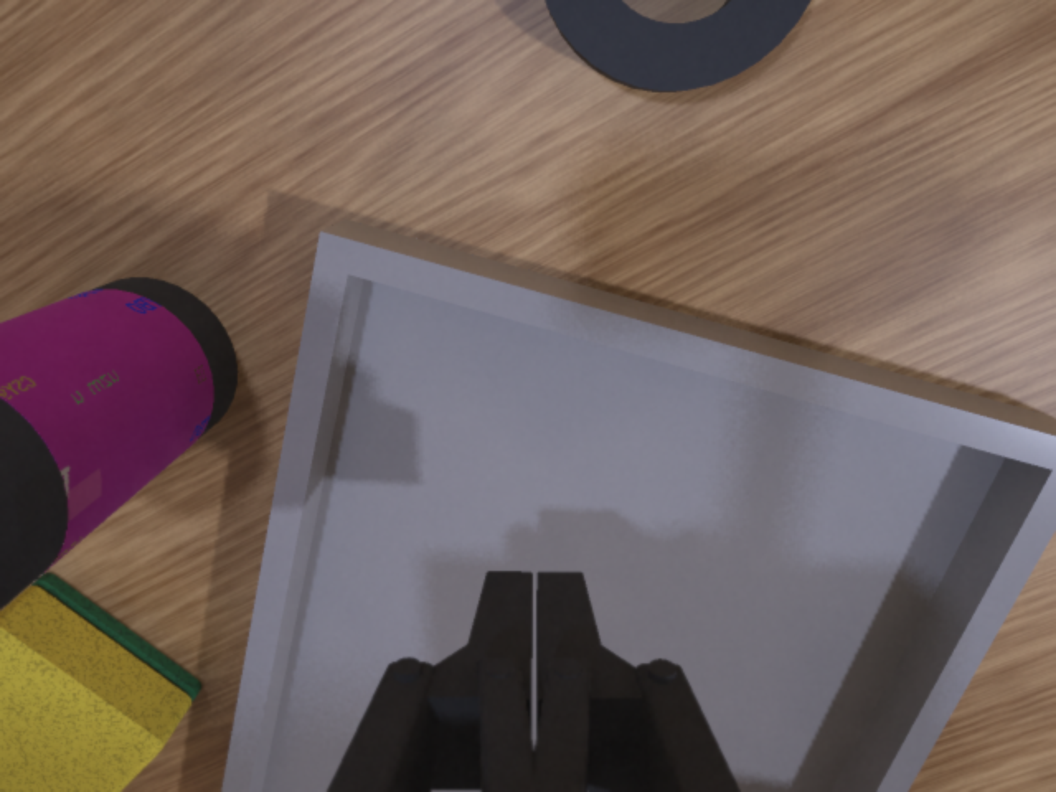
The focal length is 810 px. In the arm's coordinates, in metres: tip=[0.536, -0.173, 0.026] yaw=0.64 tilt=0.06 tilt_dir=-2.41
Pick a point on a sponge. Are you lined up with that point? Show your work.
Sponge: at (81, 695)
Spot straight below the gripper: (546, 496)
Offset right in the picture ~ -0.123 m
Offset up in the picture ~ -0.051 m
Picture right, in the arm's axes = (cos(yaw), sin(yaw)) = (cos(0.64), sin(0.64)) = (0.802, 0.597)
Picture up, in the arm's axes = (-sin(yaw), cos(yaw)) = (-0.597, 0.802)
Move = offset right * picture right + offset up * picture up = -0.123 * (0.802, 0.597) + (-0.051) * (-0.597, 0.802) = (-0.068, -0.114) m
New position = tip + move = (0.536, -0.173) + (-0.068, -0.114) = (0.468, -0.287) m
Distance to move = sqrt((-0.068)**2 + (-0.114)**2) = 0.133 m
Lined up (within 0.02 m)? 0.133 >= 0.02, so no
